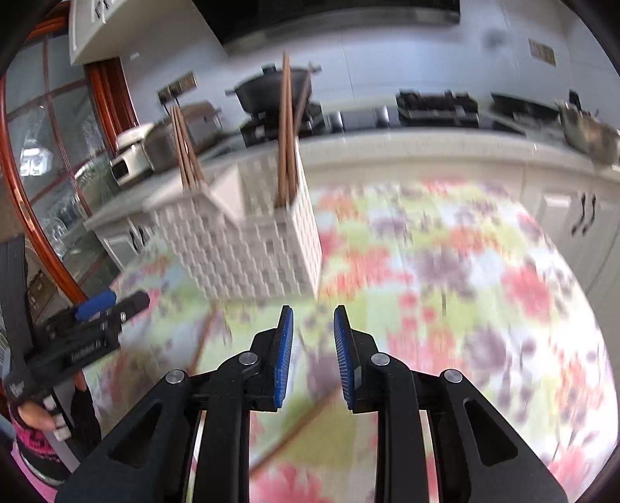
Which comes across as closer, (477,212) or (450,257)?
(450,257)

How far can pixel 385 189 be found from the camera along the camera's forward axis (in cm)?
41.6

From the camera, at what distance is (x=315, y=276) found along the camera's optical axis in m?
0.246

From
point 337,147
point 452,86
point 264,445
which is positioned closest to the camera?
point 264,445

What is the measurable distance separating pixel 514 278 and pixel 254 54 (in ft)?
3.649

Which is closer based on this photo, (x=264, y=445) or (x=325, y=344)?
(x=264, y=445)

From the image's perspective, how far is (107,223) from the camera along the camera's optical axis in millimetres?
682

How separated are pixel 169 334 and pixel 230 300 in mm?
97

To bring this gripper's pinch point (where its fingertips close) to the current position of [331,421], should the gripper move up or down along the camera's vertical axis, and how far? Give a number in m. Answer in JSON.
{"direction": "down", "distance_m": 0.091}

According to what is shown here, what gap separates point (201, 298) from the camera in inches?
11.55

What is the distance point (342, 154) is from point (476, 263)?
0.933 feet

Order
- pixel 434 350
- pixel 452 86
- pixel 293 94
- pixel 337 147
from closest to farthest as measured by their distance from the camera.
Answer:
pixel 434 350 < pixel 337 147 < pixel 293 94 < pixel 452 86

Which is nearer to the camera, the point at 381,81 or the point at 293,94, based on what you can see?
the point at 293,94

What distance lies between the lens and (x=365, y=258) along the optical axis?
28.7 cm

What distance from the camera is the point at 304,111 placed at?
1.818 feet

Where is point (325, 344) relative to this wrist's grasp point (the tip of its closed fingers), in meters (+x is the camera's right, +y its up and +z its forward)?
(0.012, -0.045, 0.079)

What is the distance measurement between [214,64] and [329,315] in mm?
1143

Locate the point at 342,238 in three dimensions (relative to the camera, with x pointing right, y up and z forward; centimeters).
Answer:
(4.2, 2.3, 32.7)

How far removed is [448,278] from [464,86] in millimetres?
942

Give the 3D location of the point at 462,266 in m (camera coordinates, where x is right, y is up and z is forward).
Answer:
(0.175, -0.012, 0.237)

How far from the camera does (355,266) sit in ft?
0.917

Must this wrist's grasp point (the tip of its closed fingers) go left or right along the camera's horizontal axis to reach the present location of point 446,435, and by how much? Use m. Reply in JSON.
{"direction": "right", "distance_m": 0.039}

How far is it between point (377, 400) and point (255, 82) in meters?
0.693

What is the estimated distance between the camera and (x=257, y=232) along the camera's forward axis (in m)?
0.194

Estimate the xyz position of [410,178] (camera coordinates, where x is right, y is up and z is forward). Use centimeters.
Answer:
(18.9, 14.7, 41.2)

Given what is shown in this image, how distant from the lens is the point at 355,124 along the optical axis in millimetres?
495

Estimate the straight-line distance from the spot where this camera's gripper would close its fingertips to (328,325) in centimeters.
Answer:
10.0
